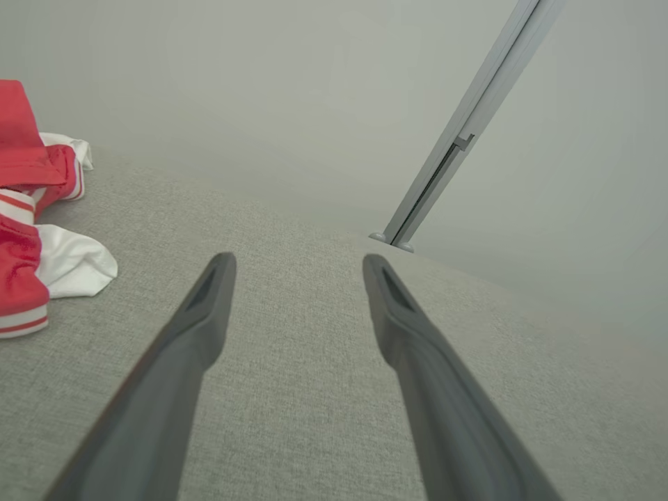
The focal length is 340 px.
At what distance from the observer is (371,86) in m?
0.607

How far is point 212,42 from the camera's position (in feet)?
1.840

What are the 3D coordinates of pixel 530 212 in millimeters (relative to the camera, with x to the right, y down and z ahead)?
(417, -81, 746)

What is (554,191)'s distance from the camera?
0.722 meters

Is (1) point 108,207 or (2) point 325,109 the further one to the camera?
(2) point 325,109

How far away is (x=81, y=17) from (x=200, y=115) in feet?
0.826

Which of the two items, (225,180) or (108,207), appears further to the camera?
(225,180)

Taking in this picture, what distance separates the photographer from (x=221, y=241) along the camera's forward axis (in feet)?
1.008

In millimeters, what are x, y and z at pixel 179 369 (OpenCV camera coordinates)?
(-32, 24, 68)

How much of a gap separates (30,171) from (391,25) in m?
0.560

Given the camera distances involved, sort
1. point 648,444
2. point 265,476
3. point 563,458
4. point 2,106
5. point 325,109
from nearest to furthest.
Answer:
point 265,476, point 2,106, point 563,458, point 648,444, point 325,109

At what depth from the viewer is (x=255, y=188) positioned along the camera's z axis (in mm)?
704

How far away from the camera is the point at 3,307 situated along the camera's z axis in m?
0.156

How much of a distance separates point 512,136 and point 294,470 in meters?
0.685

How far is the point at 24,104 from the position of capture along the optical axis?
0.218m

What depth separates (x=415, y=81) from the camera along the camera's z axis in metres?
0.604

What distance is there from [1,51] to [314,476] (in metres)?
0.860

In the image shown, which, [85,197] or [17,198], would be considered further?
[85,197]

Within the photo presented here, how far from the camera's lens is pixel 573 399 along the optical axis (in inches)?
12.91

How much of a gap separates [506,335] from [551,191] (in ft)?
1.603

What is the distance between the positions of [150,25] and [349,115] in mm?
378

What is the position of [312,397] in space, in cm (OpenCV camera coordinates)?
(-1.4, 9.3, 21.8)

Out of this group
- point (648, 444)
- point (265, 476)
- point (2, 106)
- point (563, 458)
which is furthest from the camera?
point (648, 444)
